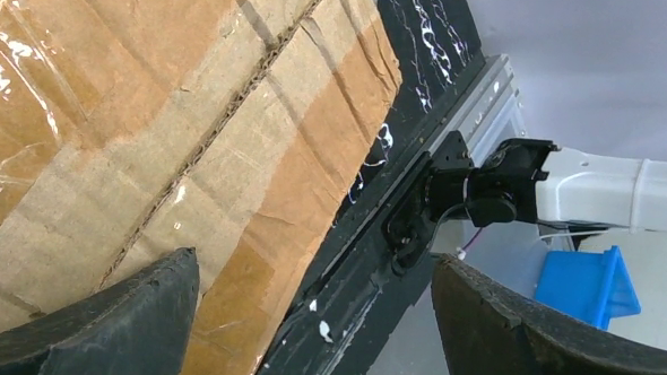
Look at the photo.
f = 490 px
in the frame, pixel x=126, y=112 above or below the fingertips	above
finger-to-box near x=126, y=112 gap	6.8 centimetres
